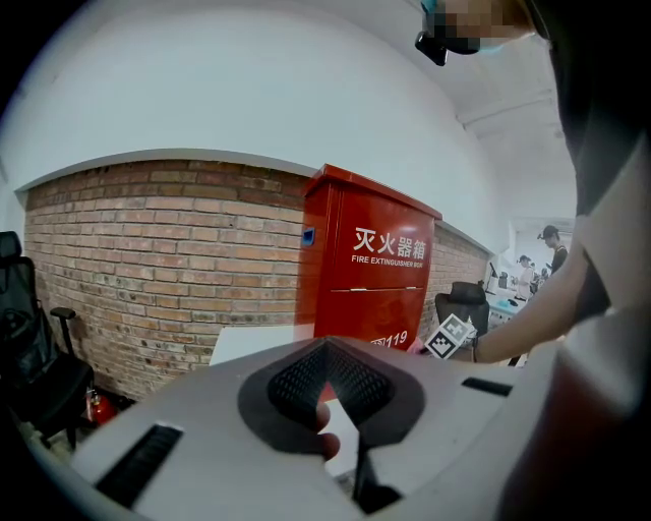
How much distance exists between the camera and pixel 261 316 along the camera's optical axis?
0.645 metres

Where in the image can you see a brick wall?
(153, 264)

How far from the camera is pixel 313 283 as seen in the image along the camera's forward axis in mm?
291

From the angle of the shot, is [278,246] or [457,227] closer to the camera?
[278,246]

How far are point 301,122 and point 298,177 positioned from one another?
0.231 meters

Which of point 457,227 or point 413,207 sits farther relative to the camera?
point 457,227

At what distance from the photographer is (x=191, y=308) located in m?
0.521

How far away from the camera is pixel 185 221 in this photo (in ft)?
1.575

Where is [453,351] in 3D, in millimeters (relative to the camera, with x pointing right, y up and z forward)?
(285, -200, 254)

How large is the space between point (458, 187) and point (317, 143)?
1.295 meters

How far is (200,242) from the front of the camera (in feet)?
1.694

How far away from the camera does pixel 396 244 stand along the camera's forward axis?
0.320 m

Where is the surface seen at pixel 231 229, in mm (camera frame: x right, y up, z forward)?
(-375, 131, 560)

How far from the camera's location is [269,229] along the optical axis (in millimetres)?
620

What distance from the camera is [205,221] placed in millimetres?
515

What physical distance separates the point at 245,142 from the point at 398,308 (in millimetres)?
695

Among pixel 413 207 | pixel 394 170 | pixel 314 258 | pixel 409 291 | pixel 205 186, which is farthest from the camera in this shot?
pixel 394 170

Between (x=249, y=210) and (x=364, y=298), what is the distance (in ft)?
1.824
